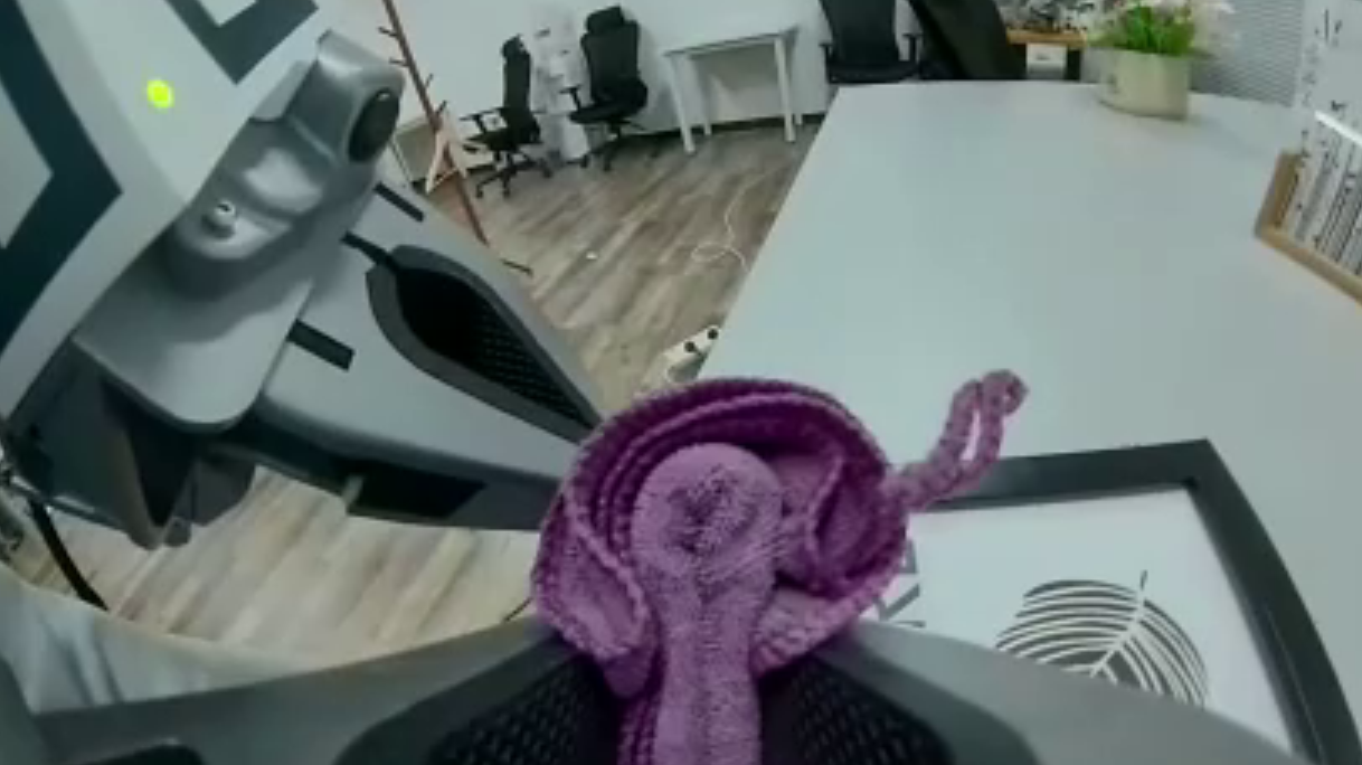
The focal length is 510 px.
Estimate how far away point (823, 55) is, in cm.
313.1
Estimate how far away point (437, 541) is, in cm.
121.0
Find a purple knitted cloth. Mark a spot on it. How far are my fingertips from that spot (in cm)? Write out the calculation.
Where the fingertips would meet: at (659, 606), depth ≈ 10.7 cm
Purple knitted cloth: at (726, 521), depth ≈ 9.1 cm
Forward = object depth - fingertip depth = 9.1 - 10.7 = -1.6 cm
Right of the fingertips ≈ 1.3 cm
Down from the fingertips ≈ -2.5 cm
Straight-line distance = √(forward² + right² + down²) = √((-1.6)² + 1.3² + (-2.5)²) = 3.2 cm
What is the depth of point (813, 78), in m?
3.261
